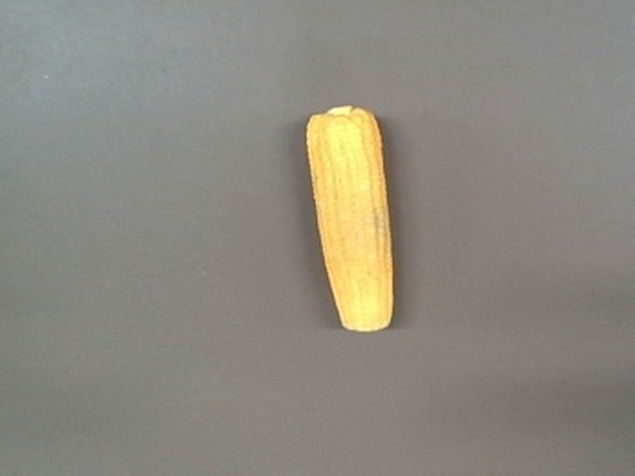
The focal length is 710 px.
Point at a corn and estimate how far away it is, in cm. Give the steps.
Location: (347, 168)
Endpoints: (340, 108), (363, 330)
Span in the image = √((363 - 340)² + (330 - 108)²) = 223 px
True span ≈ 15.2 cm
Depth = focal length × true span / span in the image = 710 × 15.2 / 223 = 48.4 cm
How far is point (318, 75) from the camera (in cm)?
49.2
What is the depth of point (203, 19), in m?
0.482
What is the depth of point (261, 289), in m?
0.523
